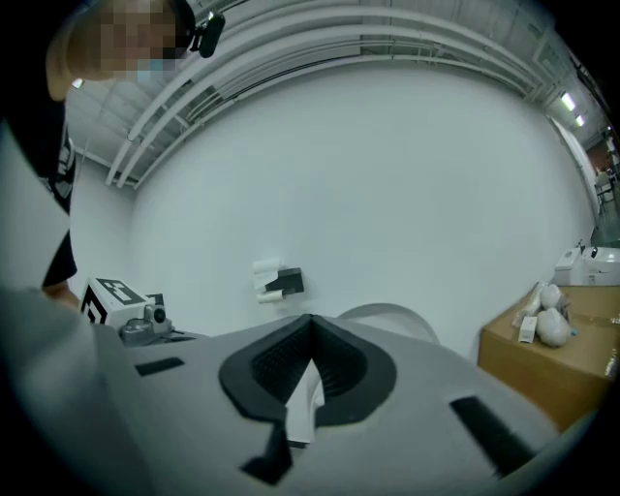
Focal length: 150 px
How distant is the point at <335, 311> from the point at <301, 289>? Measure in cm. Number only. -> 15.9
Would you say the point at <336, 208> sits under 100 centimeters away from the camera? -> Yep.
What's the camera's distance to the point at <259, 253>? Measure in cm. Number only. -> 63.3
Camera distance of the point at <438, 271>? Measure in cm. Number only. -> 46.3
Which of the point at <335, 311> or the point at <320, 173> is the shorter distance from the camera? -> point at <335, 311>
what depth is the point at <316, 239> at
Measure in cm. Number only. -> 58.6
Camera-to-point at <301, 289> range? Measure in cm. Number only. -> 56.4
